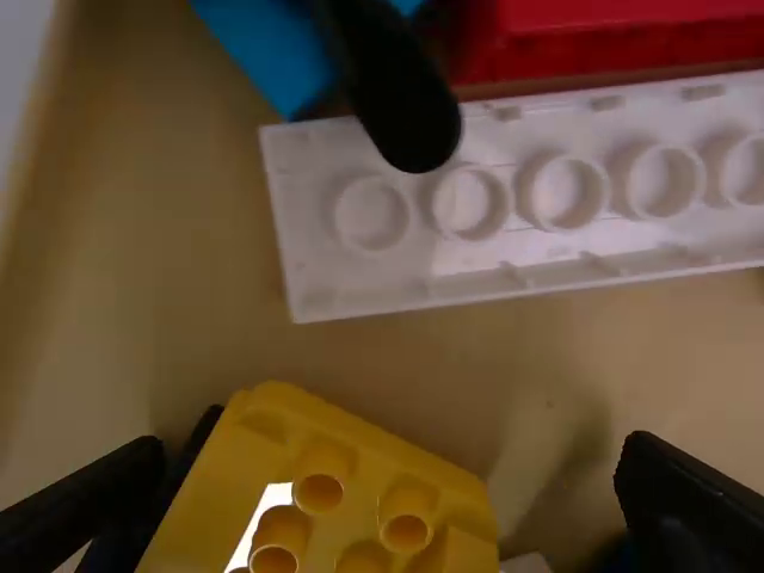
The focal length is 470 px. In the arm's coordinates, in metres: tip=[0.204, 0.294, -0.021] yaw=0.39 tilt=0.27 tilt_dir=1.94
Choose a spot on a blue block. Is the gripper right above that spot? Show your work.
Blue block: at (271, 36)
Going straight down, the gripper lands at: (394, 460)
Gap right in the picture ≈ -0.016 m
Gap up in the picture ≈ 0.074 m
Picture right, in the arm's axes = (cos(yaw), sin(yaw)) = (cos(0.39), sin(0.39)) = (0.925, 0.380)
Picture up, in the arm's axes = (-sin(yaw), cos(yaw)) = (-0.380, 0.925)
Move = gap right × picture right + gap up × picture up = -0.016 × (0.925, 0.380) + 0.074 × (-0.380, 0.925) = (-0.043, 0.062) m
Goal = tip + move = (0.204, 0.294) + (-0.043, 0.062) = (0.161, 0.356) m
Length of the move = √((-0.043)² + 0.062²) = 0.075 m
Lined up (within 0.02 m)? 0.075 ≥ 0.02, so no
